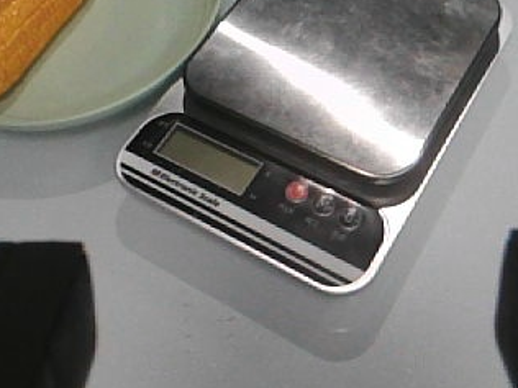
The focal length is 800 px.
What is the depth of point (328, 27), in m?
0.441
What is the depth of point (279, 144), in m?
0.404
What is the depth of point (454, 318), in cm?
37.4
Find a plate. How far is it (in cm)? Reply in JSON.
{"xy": [153, 7], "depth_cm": 50.4}
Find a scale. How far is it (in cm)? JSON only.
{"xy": [302, 130], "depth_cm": 40.0}
